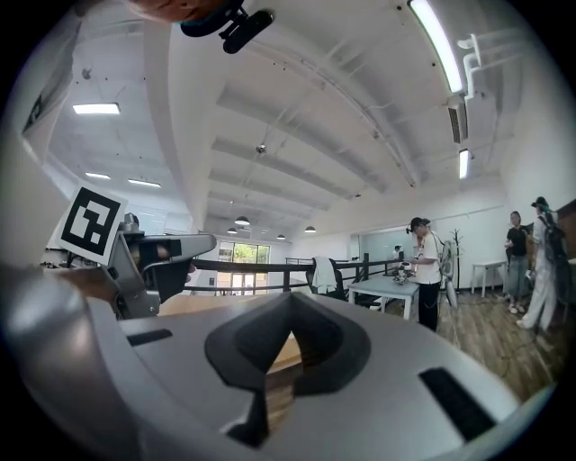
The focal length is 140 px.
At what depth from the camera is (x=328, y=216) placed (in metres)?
6.107

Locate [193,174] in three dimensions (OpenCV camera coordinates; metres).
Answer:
(-1.891, -1.018, 2.189)

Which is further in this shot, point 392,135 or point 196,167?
point 196,167

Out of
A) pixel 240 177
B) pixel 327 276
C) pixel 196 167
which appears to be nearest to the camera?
pixel 327 276

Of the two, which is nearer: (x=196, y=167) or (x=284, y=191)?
(x=196, y=167)

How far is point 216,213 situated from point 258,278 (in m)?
3.711

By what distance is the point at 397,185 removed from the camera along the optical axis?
370.8 cm

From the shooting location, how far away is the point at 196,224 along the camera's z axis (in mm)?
4757

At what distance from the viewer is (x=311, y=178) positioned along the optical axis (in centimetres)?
421.2

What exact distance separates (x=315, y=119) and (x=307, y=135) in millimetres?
421

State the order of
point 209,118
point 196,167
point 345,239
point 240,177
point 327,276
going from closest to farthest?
point 327,276 < point 209,118 < point 196,167 < point 240,177 < point 345,239

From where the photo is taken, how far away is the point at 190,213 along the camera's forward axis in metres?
3.502

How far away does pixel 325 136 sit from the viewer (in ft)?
8.189

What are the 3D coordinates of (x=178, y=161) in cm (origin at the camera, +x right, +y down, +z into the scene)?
(-142.1, -82.6, 132.8)

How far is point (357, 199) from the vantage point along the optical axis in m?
5.007

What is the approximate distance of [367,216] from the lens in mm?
4592

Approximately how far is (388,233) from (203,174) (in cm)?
634.0

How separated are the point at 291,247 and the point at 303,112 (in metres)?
5.970

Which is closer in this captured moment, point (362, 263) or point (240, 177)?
point (362, 263)

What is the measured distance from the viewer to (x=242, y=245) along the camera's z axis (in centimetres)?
581.7

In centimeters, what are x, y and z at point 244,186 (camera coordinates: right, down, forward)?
(-164.2, -140.6, 449.8)

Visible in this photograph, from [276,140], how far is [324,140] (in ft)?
3.512

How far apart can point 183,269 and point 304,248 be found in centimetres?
645.2
